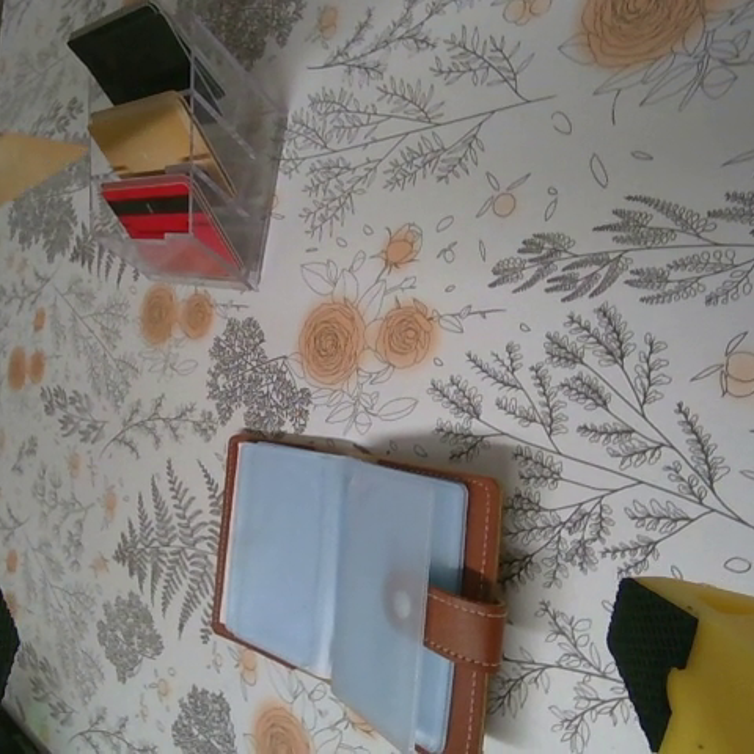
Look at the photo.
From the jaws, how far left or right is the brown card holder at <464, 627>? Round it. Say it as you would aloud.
Five centimetres to the right
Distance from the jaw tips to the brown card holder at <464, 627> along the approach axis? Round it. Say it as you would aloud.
Eight centimetres
